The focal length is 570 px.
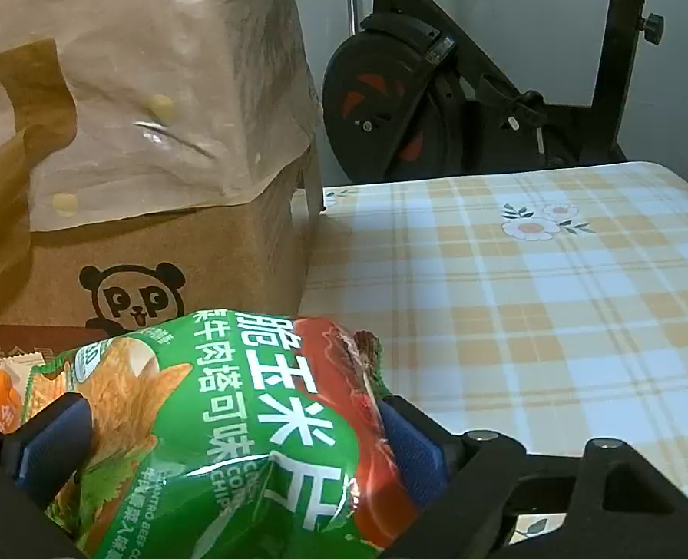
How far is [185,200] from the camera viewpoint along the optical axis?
19.5 centimetres

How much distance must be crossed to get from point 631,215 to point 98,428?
1.218 feet

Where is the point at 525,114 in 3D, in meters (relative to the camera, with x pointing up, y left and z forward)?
(0.291, -0.339, 0.976)

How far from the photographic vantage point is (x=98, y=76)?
0.17 m

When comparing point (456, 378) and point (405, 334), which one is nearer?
point (456, 378)

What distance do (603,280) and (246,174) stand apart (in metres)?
0.21

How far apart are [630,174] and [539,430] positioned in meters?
0.33

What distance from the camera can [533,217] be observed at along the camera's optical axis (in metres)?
0.38

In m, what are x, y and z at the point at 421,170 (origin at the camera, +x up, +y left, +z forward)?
(0.264, -0.194, 1.381)

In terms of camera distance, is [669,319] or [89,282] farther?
[669,319]

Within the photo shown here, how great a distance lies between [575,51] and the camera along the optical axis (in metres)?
1.20

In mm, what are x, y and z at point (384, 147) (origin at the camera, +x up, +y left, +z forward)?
(326, -107, 1410)

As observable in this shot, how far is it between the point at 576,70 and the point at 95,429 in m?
1.37

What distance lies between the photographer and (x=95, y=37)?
165 mm

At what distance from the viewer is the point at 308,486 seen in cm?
9.4

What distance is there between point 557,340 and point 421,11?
112.8 centimetres

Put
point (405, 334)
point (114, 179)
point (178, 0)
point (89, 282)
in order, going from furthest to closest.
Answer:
point (405, 334) > point (89, 282) > point (114, 179) > point (178, 0)

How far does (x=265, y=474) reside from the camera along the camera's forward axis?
94mm

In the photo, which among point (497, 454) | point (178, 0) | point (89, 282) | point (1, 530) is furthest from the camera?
point (89, 282)

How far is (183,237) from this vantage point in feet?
0.67

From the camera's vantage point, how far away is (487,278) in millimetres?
309

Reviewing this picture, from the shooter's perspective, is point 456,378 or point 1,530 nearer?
point 1,530

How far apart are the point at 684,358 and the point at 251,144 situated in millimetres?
210
